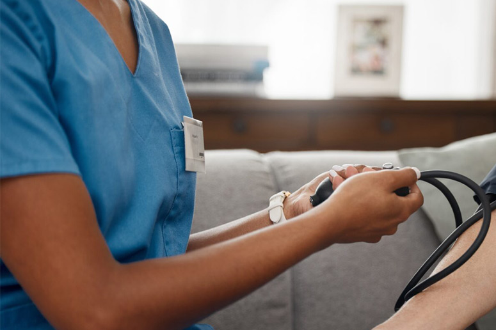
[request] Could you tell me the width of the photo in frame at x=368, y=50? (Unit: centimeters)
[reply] Somewhere near 19.3 cm.
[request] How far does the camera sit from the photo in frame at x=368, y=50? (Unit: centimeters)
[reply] Roughly 291.7 cm.
